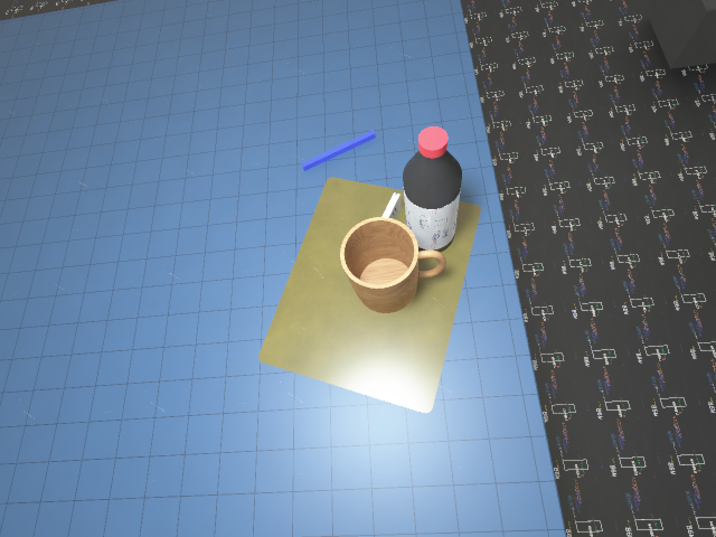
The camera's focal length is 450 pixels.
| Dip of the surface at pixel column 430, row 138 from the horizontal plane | 0 deg |
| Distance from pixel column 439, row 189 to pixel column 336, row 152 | 27.8 cm |
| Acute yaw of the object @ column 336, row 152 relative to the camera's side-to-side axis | 25 deg |
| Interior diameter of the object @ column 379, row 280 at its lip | 8.4 cm |
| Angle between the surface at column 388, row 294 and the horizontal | 89 deg |
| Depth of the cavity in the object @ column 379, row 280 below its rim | 10.7 cm |
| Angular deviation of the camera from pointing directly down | 24 deg |
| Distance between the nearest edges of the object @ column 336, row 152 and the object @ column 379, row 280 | 19.5 cm |
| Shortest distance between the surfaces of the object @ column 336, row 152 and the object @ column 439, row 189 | 16.4 cm |
